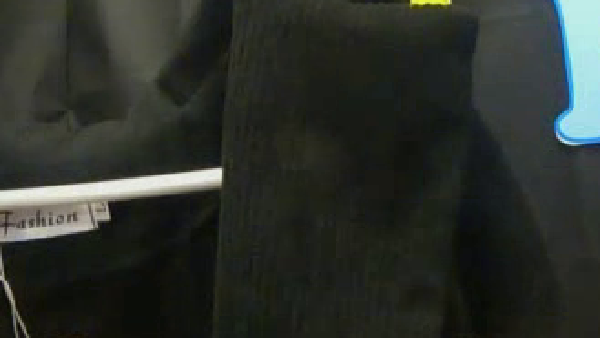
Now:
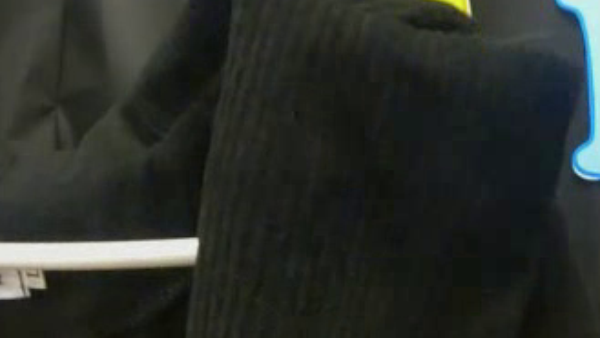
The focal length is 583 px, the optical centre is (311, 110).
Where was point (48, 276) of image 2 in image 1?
[103, 210]
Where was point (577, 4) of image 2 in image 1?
out of view
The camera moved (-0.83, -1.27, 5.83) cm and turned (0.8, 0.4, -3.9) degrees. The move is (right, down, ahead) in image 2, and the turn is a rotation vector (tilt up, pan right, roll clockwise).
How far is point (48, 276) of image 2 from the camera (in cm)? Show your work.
Same point in image 1: (103, 210)
Lens distortion: too large to triangulate
Depth ≈ 14.3 cm
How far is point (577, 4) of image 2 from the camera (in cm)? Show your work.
Same point in image 1: out of view, so can't triangulate
Depth ≈ 67.2 cm
